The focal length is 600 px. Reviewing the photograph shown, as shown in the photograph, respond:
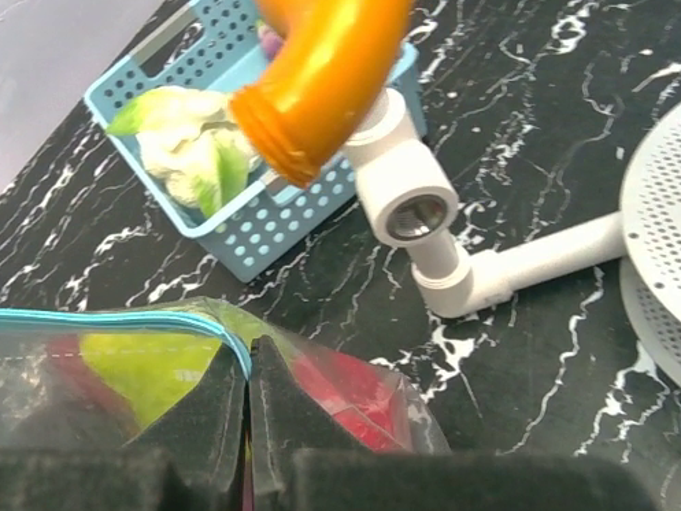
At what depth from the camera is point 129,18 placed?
32.33 inches

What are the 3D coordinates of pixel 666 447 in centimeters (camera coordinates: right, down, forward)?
(16.1, 9.6, 31.7)

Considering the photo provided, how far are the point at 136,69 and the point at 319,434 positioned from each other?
587 millimetres

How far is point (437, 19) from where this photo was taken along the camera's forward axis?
574mm

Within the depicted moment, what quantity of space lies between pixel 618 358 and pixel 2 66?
737mm

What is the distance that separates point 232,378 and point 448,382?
27.9cm

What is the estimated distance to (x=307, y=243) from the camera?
0.476 m

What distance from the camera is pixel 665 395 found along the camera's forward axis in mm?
331

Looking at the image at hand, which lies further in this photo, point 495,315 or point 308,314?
point 308,314

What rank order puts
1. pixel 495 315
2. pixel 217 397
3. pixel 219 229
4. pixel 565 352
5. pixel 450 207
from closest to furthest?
pixel 217 397 < pixel 450 207 < pixel 565 352 < pixel 495 315 < pixel 219 229

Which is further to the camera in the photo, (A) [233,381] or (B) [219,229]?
(B) [219,229]

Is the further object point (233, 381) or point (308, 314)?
point (308, 314)

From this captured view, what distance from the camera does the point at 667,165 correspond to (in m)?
0.329

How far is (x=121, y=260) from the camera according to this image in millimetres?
545

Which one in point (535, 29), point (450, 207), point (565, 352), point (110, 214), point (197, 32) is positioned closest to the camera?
point (450, 207)

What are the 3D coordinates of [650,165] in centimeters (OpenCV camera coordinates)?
(15.8, -4.6, 33.3)

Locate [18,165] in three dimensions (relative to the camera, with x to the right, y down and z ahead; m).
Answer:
(-0.420, -0.119, 0.726)

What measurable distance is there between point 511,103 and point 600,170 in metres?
0.096

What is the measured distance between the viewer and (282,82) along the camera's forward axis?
0.096m

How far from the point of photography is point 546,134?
1.490ft

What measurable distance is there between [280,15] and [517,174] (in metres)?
0.362

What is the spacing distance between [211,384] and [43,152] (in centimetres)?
72.4

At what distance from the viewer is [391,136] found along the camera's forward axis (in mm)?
260
